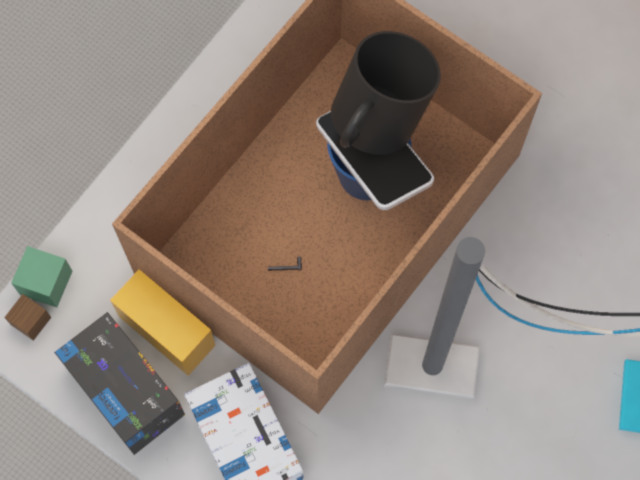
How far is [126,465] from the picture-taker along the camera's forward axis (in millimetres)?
1436

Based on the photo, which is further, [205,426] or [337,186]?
[337,186]

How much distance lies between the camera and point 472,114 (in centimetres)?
152.7

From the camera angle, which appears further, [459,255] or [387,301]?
[387,301]

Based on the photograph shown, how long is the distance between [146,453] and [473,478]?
350 mm

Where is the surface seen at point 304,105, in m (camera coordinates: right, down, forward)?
(-0.018, -0.157, 1.567)

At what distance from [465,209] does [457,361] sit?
0.17m

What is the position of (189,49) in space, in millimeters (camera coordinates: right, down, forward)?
(-253, -370, 2612)

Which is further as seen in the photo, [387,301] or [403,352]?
[403,352]

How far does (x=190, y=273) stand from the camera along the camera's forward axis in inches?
59.12

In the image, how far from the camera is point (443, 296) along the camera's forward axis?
1199mm

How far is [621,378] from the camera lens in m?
1.47

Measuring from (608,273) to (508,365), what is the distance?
0.515 feet

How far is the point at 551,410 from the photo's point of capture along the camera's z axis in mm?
1454

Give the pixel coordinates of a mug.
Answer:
[393,77]

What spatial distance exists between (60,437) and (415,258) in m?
1.21

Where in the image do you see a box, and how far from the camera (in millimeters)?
(120, 383), 1390 millimeters

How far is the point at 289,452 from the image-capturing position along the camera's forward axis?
4.514ft

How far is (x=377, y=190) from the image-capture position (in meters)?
1.40
